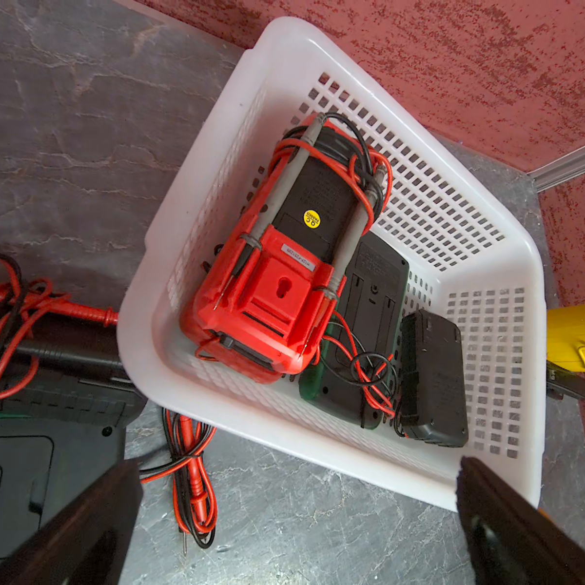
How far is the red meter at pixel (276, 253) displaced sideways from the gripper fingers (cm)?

Approximately 1.2 centimeters to the left.

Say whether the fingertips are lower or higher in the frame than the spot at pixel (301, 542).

In the frame, the fingertips appear higher than the spot at pixel (301, 542).

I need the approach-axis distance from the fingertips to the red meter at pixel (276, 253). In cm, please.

12.9 centimeters ahead.

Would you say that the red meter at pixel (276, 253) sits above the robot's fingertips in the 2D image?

Yes.

